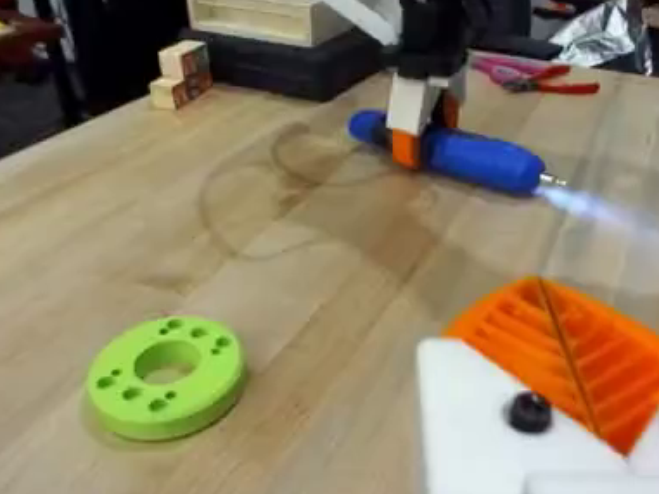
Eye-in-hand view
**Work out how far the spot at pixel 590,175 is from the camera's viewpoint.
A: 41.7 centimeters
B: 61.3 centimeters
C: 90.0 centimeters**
B

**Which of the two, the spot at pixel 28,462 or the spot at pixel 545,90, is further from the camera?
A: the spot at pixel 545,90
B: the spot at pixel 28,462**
A

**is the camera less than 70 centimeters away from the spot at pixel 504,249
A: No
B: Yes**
B

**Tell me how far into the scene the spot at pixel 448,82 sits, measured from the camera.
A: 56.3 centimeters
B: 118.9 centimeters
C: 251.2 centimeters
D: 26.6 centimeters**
A

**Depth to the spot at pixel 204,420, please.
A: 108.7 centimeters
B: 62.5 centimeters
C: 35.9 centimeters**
C

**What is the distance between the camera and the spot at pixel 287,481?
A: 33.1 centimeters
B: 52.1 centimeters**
A

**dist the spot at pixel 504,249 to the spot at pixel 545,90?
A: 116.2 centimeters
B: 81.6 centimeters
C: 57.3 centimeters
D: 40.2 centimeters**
D

